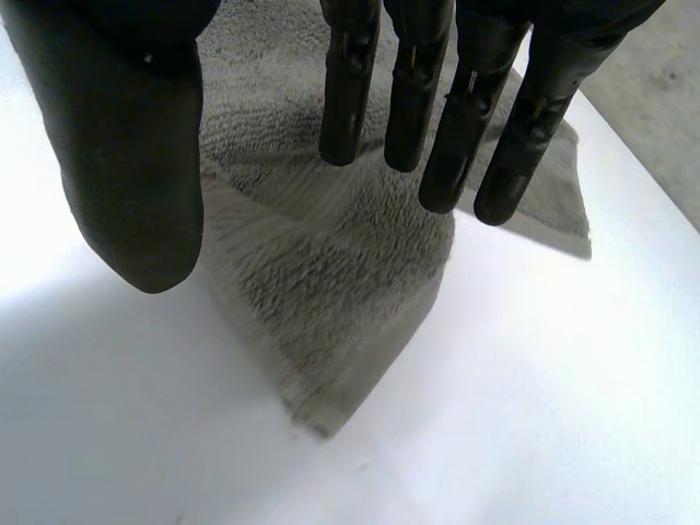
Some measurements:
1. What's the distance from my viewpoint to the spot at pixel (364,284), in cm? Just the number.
20
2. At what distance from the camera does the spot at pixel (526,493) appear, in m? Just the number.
0.19
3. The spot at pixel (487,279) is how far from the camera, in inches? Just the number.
10
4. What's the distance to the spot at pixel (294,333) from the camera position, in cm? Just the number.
17
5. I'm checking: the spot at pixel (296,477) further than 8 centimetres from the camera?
Yes.
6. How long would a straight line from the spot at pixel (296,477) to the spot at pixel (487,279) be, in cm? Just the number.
16
